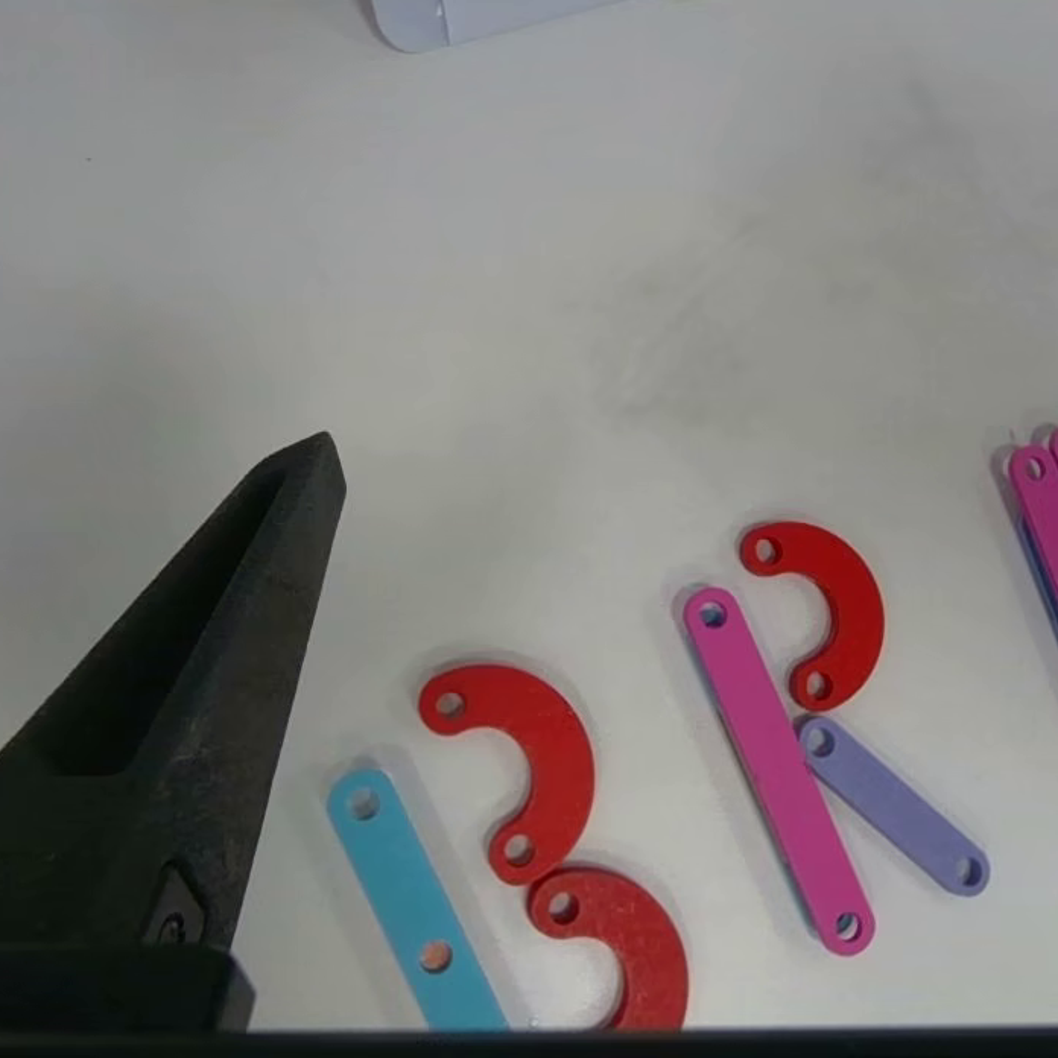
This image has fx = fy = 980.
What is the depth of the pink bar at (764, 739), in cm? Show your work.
Actual size ≈ 13.1 cm
Endpoints: (701, 589), (855, 953)
Size in pixels = sqrt((855 - 701)^2 + (953 - 589)^2) = 395 px
Distance from the camera = focal length * actual size / size in pixels = 980 * 13.1 / 395 = 32.5 cm
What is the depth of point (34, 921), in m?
0.07
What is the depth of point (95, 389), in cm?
31.3
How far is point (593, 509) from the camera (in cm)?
34.4
